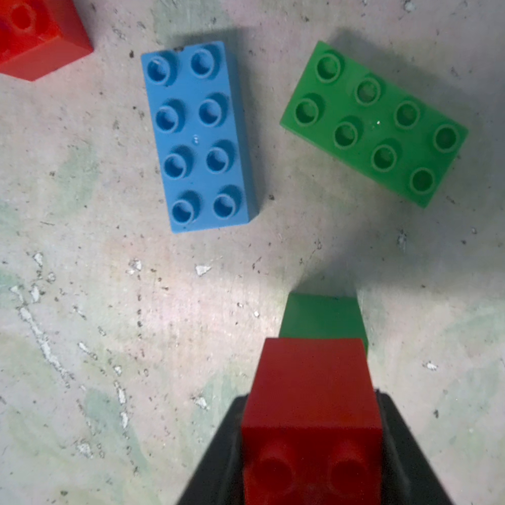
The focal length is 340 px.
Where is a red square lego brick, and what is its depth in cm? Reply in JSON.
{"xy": [311, 417], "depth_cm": 7.4}
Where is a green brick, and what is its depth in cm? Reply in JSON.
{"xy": [351, 113], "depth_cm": 12.9}
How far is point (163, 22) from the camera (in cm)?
14.5
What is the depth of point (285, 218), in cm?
15.3
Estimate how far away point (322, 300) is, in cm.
15.1
